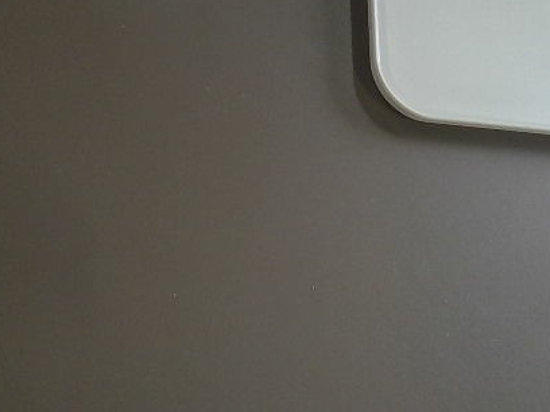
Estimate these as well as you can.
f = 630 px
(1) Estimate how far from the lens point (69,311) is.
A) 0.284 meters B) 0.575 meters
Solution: A)
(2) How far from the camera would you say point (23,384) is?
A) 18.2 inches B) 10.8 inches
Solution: B)
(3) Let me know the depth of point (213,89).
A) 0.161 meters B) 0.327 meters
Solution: B)
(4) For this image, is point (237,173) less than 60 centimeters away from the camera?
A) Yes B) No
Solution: A)
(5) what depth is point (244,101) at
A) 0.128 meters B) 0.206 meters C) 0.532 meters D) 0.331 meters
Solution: D)
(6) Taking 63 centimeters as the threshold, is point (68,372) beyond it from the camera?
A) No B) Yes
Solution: A)
